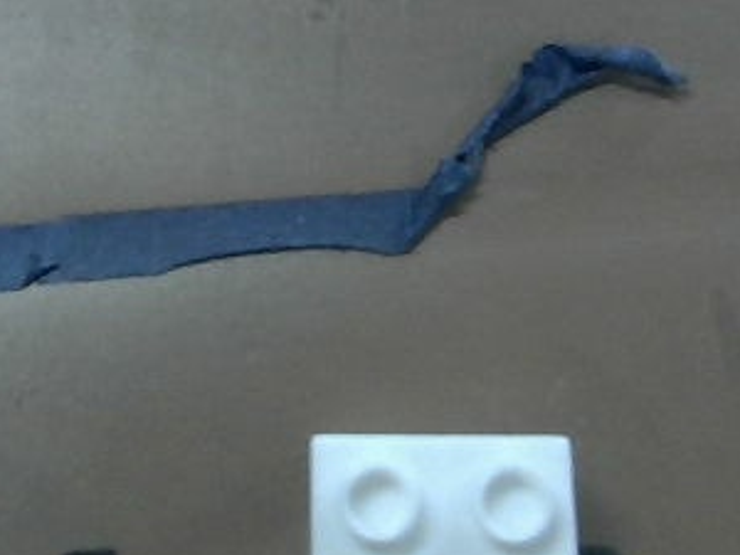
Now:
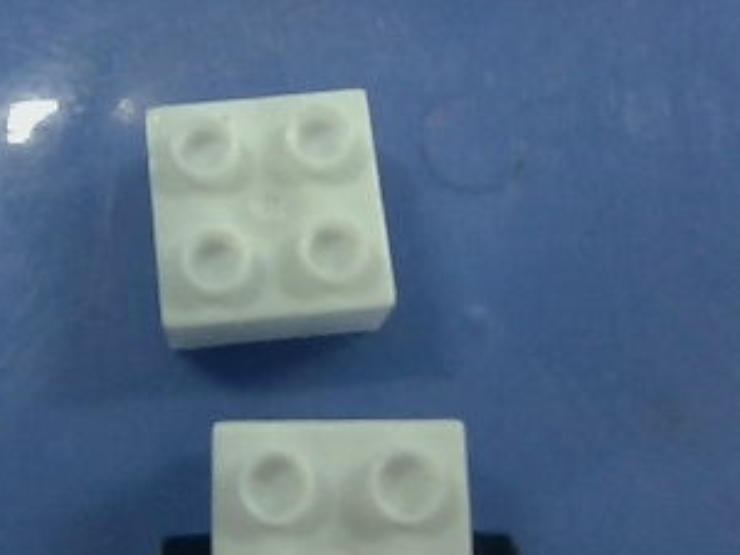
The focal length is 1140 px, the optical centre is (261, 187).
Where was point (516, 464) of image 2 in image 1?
out of view
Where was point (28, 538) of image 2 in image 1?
out of view
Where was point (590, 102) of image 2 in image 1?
out of view
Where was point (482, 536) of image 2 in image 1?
on the gripper
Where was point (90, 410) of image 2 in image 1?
out of view
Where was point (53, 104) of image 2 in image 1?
out of view
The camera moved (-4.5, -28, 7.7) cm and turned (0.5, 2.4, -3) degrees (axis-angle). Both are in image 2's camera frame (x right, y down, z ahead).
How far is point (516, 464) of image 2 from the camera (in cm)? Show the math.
In image 1: out of view, so can't triangulate
Depth by eye ≈ 16.6 cm
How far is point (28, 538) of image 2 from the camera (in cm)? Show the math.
In image 1: out of view, so can't triangulate
Depth by eye ≈ 16.2 cm
